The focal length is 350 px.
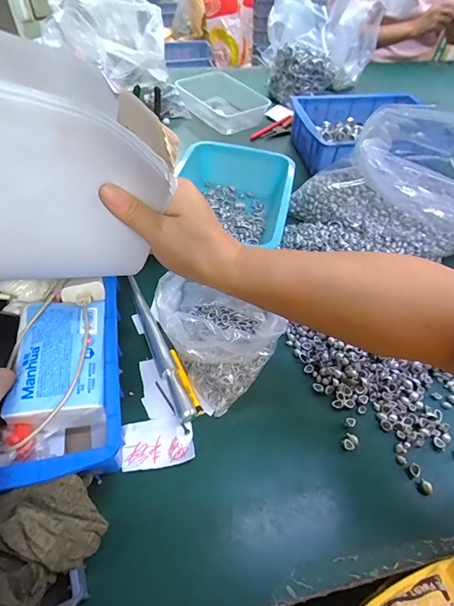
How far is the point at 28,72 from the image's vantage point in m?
0.194

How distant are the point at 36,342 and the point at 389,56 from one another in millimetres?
1183

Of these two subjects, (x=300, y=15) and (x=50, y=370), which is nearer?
(x=50, y=370)

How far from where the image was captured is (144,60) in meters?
0.777

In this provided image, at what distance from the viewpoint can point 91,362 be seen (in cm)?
34.2

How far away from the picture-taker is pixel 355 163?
1.860 feet

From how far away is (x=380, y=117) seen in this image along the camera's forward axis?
521 millimetres

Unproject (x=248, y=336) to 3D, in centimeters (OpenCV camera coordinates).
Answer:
(2.8, 4.3, 45.2)

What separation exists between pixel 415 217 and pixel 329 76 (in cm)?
53.4

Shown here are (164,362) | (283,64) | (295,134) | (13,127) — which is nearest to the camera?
(13,127)

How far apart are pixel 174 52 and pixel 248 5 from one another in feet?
2.360

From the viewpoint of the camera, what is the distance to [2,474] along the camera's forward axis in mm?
282

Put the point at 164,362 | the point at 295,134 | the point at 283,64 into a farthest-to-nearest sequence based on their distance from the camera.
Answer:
the point at 283,64, the point at 295,134, the point at 164,362

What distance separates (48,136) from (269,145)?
2.182 ft

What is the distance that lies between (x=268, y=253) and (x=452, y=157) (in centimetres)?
45.5

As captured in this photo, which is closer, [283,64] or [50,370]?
[50,370]

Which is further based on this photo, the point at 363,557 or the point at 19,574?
the point at 363,557

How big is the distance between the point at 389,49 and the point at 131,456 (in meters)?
1.157

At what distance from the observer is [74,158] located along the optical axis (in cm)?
23.4

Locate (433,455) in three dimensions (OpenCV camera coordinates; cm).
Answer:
(22.5, 16.7, 38.4)

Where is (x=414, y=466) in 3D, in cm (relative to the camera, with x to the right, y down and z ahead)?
(19.9, 17.3, 37.2)

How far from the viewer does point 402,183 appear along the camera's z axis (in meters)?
0.495

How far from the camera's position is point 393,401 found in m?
0.416
